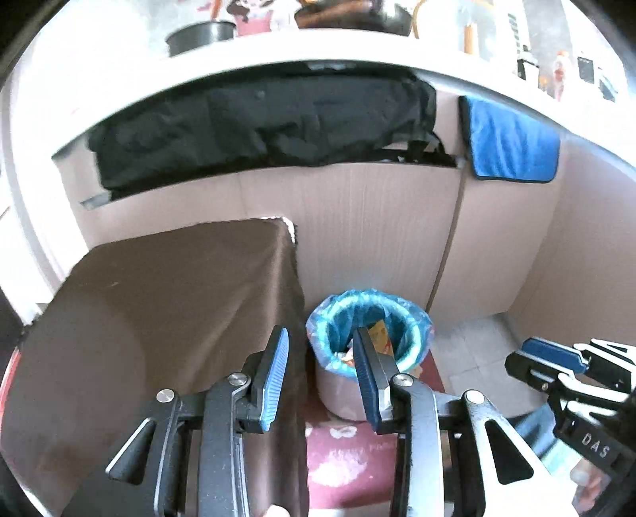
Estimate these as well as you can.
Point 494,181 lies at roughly 41.7 centimeters from the camera.
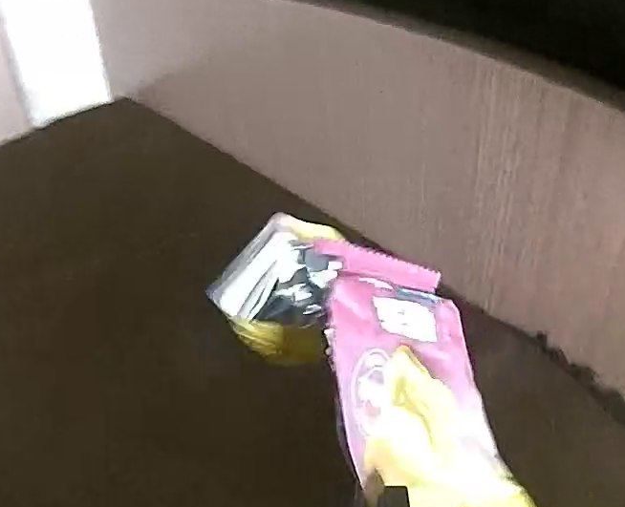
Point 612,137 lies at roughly 14.4 centimeters from the camera.
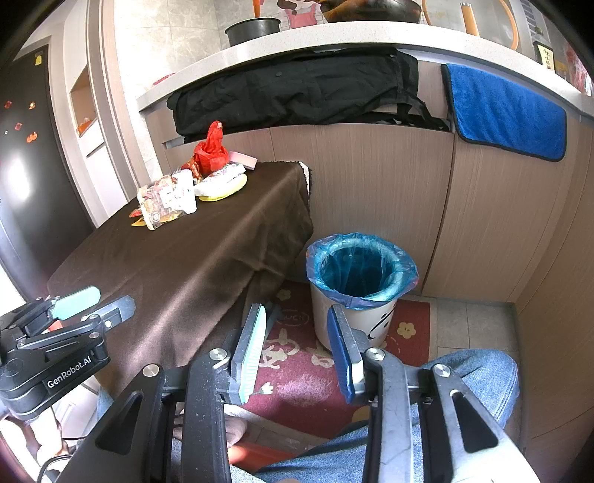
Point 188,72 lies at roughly 43.3 centimeters from the camera.
